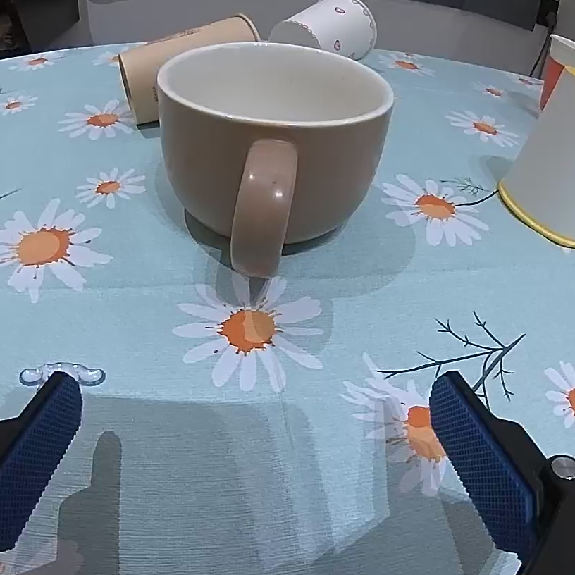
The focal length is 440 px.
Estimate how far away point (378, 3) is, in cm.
87.2
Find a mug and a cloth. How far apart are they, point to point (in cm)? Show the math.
Mug: at (276, 141), depth ≈ 13.7 cm
Cloth: at (114, 500), depth ≈ 10.9 cm
Offset in the image plane ≈ 11.9 cm
Depth offset = 13.7 − 10.9 = 2.8 cm
Straight-line distance = √(offset in the image plane² + depth offset²) = √(11.9² + 2.8²) = 12.2 cm
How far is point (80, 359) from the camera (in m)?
0.145
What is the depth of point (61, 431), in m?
0.094
